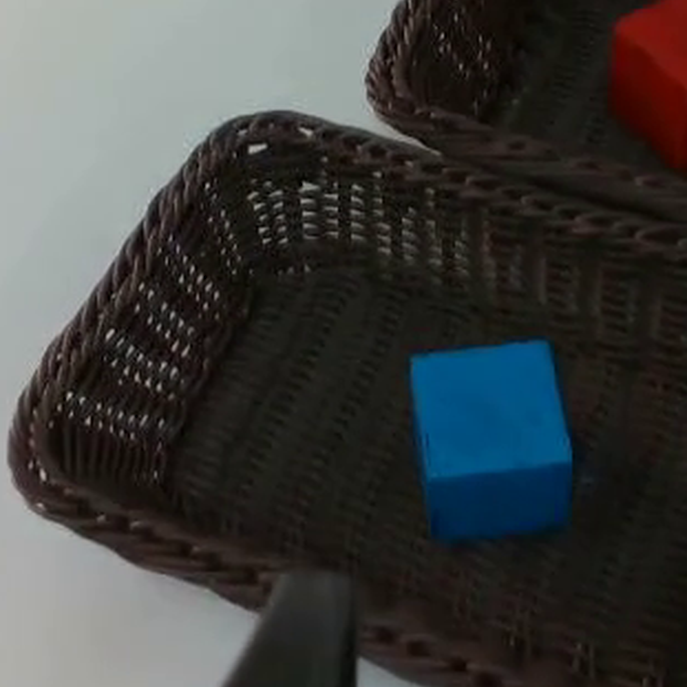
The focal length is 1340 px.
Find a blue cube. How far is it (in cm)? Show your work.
Pixel: (489, 423)
Edges: (481, 346), (505, 535)
Apparent span = sqrt((505 - 481)**2 + (535 - 346)**2) = 191 px
Actual span ~ 6.8 cm
Distance = focal length * actual span / apparent span = 1340 * 6.8 / 191 = 47.7 cm
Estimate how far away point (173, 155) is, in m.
0.62
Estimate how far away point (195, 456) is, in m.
0.51
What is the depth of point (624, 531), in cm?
47.9
